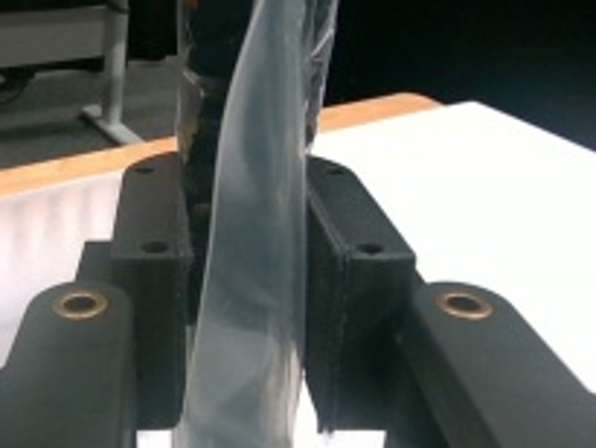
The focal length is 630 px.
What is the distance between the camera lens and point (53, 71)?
2305mm

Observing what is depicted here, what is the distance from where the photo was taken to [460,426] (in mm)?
66

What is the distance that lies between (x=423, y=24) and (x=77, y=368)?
59.75 inches

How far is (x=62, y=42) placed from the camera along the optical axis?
1771 millimetres

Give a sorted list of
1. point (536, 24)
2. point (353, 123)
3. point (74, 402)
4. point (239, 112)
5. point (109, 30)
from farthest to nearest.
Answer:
point (109, 30)
point (536, 24)
point (353, 123)
point (239, 112)
point (74, 402)

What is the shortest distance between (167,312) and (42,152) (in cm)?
187.9

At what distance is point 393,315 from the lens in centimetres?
8.5

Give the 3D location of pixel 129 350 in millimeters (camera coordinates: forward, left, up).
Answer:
(68, 19, -14)

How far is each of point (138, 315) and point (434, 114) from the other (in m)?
0.640

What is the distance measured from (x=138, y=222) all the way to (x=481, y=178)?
516mm

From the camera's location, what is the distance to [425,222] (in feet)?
1.579

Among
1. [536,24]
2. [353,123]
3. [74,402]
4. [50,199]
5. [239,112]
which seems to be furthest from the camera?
[536,24]

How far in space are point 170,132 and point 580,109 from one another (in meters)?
1.296

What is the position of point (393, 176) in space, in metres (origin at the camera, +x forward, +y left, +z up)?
(0.539, -0.076, 0.039)

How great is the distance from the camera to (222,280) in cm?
8.3

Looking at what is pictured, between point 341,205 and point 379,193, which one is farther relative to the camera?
point 379,193

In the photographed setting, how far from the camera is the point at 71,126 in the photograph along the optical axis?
6.498 ft

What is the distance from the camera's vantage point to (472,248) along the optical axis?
1.517 feet

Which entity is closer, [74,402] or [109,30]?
[74,402]

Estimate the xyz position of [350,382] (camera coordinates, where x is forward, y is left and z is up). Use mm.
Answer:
(87, -7, -21)

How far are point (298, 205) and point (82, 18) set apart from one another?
190.4 centimetres

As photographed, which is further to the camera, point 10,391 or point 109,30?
point 109,30

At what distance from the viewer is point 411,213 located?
488mm
